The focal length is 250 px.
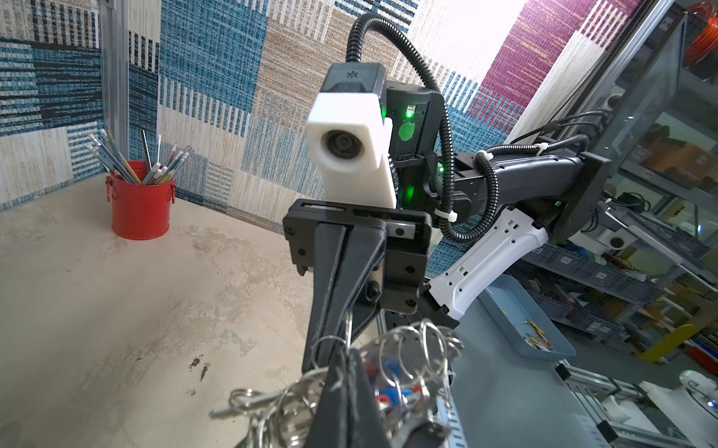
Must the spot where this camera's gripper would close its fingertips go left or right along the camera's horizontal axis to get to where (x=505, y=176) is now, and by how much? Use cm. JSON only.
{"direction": "right", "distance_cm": 19.0}

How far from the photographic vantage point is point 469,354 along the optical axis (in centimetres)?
58.5

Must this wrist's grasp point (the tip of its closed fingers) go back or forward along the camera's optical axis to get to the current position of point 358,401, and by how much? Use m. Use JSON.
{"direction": "back", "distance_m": 0.026}

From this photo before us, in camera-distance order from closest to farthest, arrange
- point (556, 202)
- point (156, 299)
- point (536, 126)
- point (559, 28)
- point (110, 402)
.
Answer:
point (110, 402), point (556, 202), point (156, 299), point (559, 28), point (536, 126)

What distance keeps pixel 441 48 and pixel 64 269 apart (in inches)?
30.94

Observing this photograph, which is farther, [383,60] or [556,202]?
[383,60]

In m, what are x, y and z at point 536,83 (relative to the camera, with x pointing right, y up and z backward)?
(0.440, 0.286, -0.575)

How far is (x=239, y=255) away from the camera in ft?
1.846

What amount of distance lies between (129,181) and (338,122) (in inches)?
20.95

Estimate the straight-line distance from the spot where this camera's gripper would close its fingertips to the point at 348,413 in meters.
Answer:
0.030

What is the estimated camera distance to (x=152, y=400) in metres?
0.309

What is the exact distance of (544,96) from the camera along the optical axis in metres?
0.589

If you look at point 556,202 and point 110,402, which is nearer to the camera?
point 110,402

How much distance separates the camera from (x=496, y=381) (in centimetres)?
54.9

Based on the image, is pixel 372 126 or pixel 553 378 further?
pixel 553 378

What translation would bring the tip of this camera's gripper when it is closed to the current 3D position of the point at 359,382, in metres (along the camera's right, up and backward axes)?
(0.005, 0.005, 0.020)

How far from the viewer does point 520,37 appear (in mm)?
535

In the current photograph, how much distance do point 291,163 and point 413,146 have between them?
19.68 inches

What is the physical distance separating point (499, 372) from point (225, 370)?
581mm

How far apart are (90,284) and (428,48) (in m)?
0.742

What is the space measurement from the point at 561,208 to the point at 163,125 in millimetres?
834

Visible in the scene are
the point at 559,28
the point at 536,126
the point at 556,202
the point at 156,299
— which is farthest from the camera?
the point at 536,126

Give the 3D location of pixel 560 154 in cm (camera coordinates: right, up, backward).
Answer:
(29.9, 8.1, -34.8)

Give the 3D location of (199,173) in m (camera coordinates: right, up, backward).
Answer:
(-0.393, 0.109, -0.682)

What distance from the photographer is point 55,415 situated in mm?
267

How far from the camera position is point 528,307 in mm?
817

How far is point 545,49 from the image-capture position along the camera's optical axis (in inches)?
21.50
